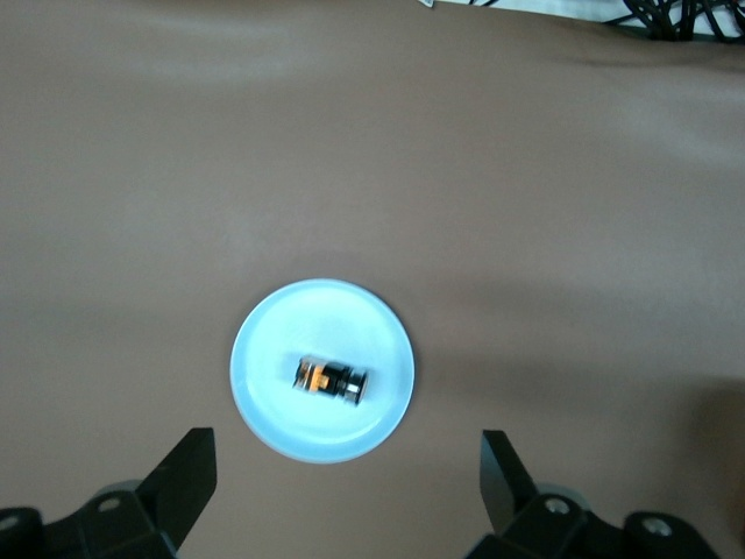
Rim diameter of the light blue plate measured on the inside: 17.8 centimetres
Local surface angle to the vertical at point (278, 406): 86°
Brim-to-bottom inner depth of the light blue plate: 1.3 centimetres
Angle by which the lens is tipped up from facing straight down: 4°
